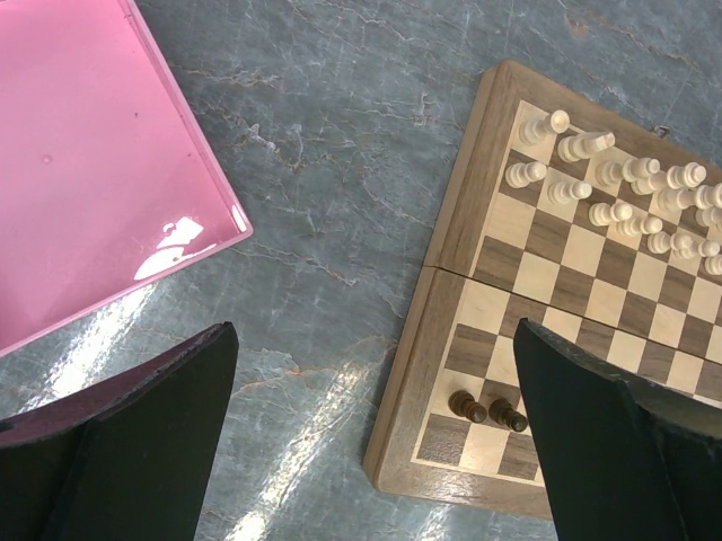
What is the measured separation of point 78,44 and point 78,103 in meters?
0.031

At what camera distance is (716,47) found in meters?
0.383

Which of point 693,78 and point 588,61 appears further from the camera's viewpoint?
point 693,78

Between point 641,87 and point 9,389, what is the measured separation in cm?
46.4

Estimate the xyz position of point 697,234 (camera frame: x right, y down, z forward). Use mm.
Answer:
(256, -27, 356)

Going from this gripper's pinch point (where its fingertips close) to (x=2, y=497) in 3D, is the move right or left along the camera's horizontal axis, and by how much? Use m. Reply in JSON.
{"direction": "left", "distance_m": 0.047}

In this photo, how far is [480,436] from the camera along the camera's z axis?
1.031 ft

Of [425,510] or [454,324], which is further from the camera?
[425,510]

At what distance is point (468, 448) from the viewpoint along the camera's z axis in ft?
1.026

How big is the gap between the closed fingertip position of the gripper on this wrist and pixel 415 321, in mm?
161

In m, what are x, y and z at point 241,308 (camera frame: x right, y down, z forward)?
(-0.071, 0.023, 0.295)

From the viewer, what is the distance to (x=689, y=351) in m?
0.359

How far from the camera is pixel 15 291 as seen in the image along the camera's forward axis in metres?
0.261

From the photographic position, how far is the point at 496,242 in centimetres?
30.9

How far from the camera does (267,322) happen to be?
0.299 m

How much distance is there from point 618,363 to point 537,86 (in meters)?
0.202

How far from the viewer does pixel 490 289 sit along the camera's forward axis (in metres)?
0.310

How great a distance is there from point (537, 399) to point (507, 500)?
237mm

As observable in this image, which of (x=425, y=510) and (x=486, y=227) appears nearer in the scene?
(x=486, y=227)

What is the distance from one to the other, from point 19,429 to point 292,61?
0.268 metres

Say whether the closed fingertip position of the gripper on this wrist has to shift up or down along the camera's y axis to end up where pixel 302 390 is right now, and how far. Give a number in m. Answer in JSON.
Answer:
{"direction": "down", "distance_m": 0.056}

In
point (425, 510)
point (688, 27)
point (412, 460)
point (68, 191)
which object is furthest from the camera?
point (688, 27)

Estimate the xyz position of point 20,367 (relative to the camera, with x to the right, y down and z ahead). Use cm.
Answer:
(-18.2, 5.2, 26.6)

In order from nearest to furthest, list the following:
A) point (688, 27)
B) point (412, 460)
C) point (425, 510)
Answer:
point (412, 460) < point (425, 510) < point (688, 27)

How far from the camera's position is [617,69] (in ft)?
1.173

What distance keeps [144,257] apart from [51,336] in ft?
0.211

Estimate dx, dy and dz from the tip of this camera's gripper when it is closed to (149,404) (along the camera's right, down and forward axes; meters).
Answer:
(-0.045, 0.006, -0.056)
